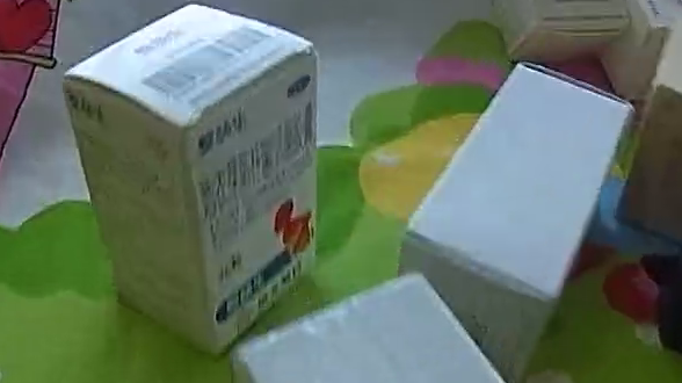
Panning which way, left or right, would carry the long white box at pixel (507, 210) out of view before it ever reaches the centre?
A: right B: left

B

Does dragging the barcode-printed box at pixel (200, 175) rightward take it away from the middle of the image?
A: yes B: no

B

